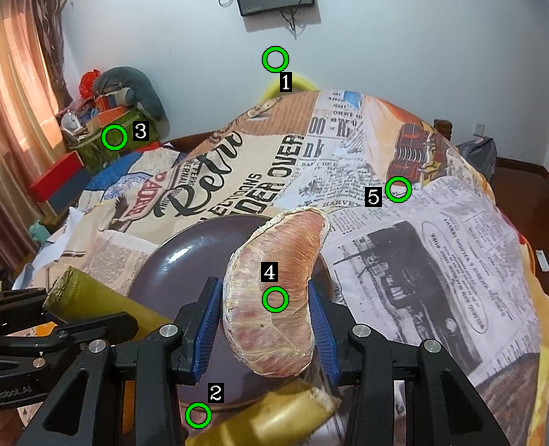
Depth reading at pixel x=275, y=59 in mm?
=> 1151 millimeters
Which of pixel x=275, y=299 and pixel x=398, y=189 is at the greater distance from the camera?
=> pixel x=398, y=189
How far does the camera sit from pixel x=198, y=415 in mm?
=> 129 millimeters
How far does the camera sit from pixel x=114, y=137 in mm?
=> 1194 millimeters
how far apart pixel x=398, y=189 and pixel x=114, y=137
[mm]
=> 1526 millimeters
